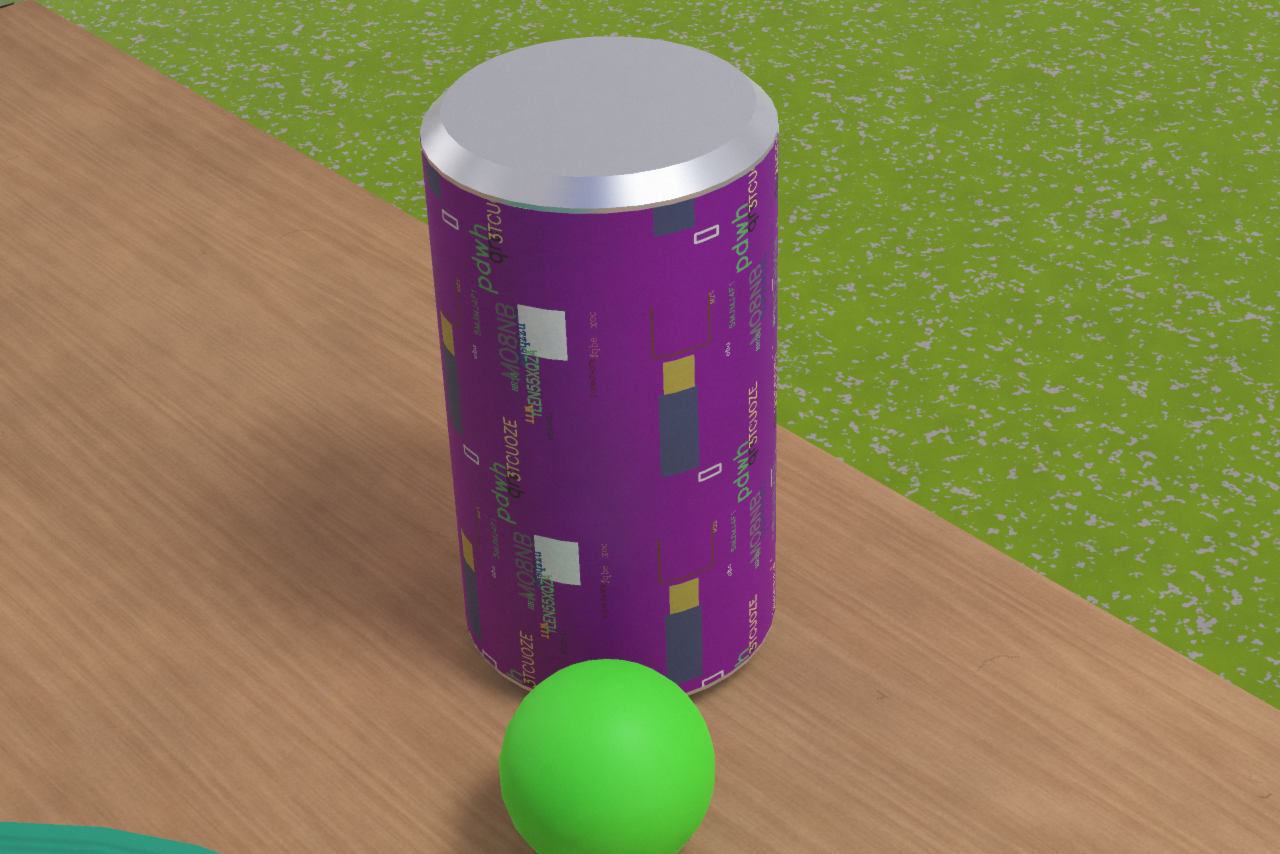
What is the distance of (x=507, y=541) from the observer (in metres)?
0.425

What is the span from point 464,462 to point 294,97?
7.321 ft

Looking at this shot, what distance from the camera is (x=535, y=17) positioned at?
2.760 meters

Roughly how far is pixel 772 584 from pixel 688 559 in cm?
3.7

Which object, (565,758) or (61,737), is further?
(61,737)

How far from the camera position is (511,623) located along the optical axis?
0.437m

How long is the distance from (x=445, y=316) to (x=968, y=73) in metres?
2.256

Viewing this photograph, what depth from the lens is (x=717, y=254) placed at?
38.9 cm

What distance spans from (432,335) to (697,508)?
168 millimetres

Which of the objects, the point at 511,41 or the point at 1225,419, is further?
the point at 511,41

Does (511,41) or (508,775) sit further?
(511,41)

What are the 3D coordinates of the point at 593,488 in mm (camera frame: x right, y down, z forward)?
(-9, 12, 409)

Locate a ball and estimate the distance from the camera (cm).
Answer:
(607,762), 38.3 cm

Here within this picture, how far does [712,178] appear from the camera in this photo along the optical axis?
1.251 ft

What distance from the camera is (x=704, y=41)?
105.72 inches

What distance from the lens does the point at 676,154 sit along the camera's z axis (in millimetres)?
382

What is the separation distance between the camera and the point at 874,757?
43.1cm

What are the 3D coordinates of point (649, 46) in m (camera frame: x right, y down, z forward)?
(0.002, -0.073, 0.420)
